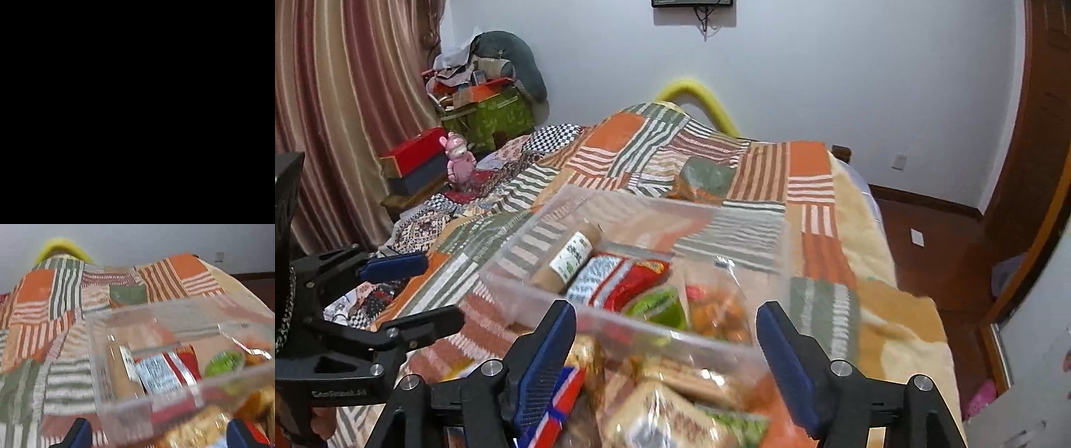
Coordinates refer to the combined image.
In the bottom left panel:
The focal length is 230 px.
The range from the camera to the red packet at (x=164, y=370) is 270 mm.
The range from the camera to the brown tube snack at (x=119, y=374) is 256 mm.
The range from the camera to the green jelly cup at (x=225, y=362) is 252 mm.
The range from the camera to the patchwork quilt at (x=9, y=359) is 501 mm.
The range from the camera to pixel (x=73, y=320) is 566 mm.
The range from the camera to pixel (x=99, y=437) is 239 mm.
